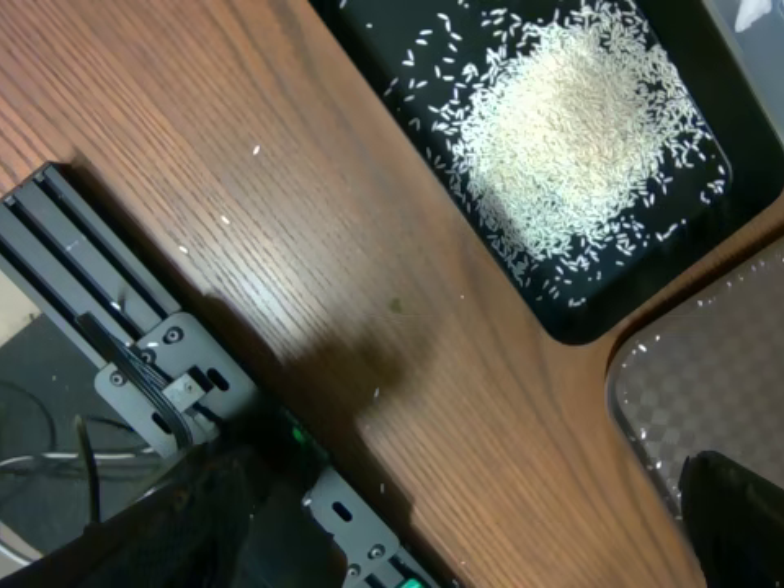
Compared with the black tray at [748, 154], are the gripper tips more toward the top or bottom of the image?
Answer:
Bottom
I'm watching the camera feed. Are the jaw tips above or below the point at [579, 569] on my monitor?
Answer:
Above
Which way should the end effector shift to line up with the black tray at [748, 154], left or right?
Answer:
Right
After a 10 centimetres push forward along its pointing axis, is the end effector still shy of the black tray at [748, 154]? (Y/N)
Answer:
Y
